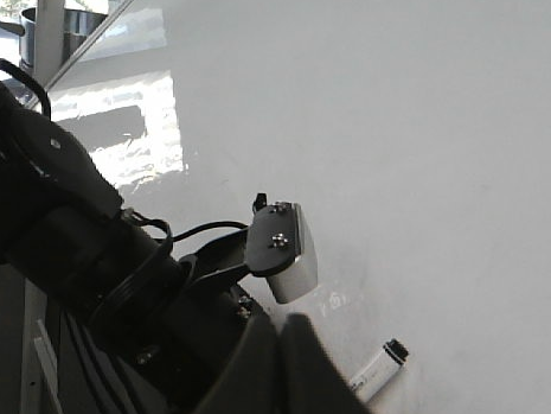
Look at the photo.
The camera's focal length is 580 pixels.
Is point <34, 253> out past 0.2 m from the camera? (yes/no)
Yes

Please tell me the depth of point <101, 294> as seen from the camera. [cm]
28.6 cm

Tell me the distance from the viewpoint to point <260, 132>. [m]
0.552 m

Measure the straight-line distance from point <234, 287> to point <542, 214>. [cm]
19.4 cm

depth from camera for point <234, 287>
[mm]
357 mm

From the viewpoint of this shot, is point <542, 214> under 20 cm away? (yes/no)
No

